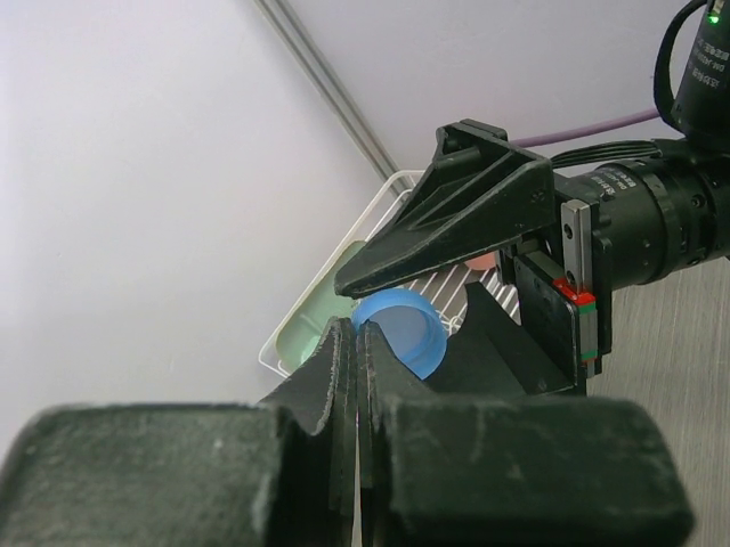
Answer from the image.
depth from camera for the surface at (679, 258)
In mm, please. Maybe 192 mm.
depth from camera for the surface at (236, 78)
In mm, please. Maybe 674 mm.
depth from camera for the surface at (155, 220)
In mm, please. Maybe 594 mm.
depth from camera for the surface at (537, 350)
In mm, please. Maybe 205 mm.
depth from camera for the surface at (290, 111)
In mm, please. Maybe 745 mm.
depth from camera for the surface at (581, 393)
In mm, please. Maybe 183 mm.
